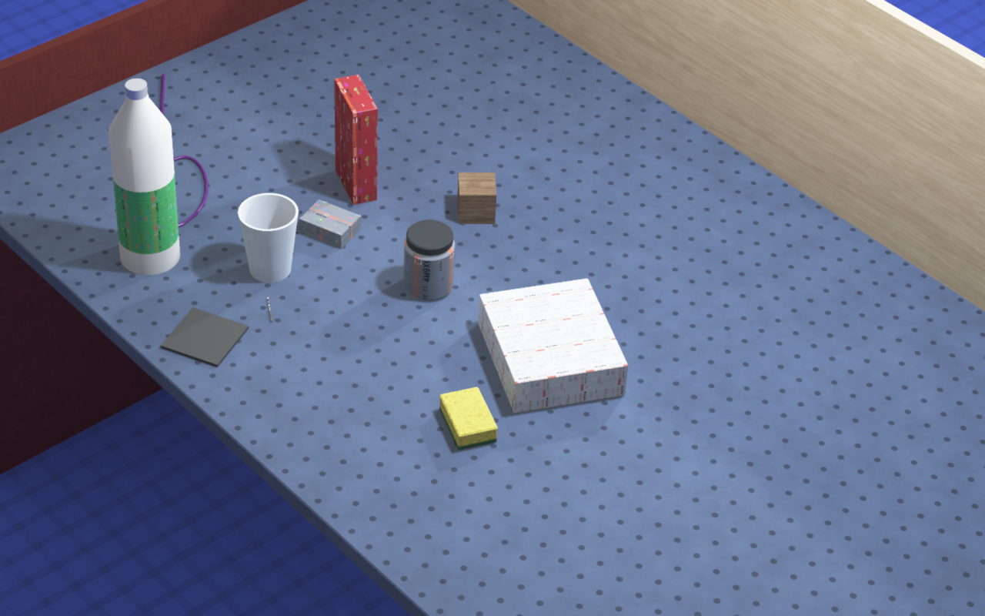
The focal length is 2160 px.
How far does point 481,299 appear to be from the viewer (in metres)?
3.09

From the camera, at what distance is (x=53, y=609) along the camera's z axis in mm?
3623

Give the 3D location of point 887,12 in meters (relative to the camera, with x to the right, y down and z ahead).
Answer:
(0.565, -0.422, 3.092)

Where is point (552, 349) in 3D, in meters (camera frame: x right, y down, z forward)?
(0.083, 0.057, 3.013)

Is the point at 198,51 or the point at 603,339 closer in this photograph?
the point at 603,339

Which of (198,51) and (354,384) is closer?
(354,384)

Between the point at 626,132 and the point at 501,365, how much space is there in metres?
0.63

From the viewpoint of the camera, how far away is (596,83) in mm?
3596

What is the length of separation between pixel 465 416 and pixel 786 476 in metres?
0.44

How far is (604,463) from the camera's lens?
2.93 metres

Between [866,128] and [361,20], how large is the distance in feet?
3.10

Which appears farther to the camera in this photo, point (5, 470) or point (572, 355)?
point (5, 470)

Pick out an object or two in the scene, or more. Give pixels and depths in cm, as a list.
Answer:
- box [329,223]: 324.9 cm
- sponge [468,418]: 294.4 cm

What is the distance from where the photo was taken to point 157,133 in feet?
9.97

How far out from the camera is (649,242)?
328.8cm

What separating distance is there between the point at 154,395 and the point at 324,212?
893 millimetres

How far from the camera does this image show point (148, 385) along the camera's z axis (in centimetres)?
399.9

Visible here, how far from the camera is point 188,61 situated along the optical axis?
3.60m
